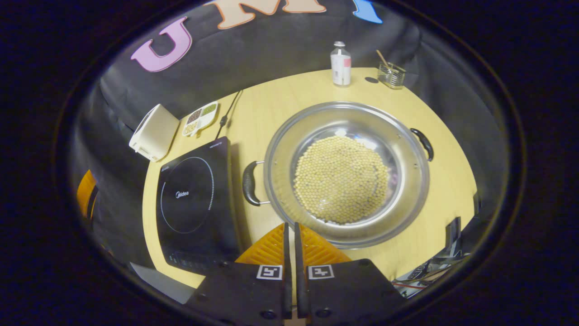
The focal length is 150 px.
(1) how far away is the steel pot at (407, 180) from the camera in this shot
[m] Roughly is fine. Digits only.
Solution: 0.20
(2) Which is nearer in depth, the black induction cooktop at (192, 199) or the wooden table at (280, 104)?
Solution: black induction cooktop
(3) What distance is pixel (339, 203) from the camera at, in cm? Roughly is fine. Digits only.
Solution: 24
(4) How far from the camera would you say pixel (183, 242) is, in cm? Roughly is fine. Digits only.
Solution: 21
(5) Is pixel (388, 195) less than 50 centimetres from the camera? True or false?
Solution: True
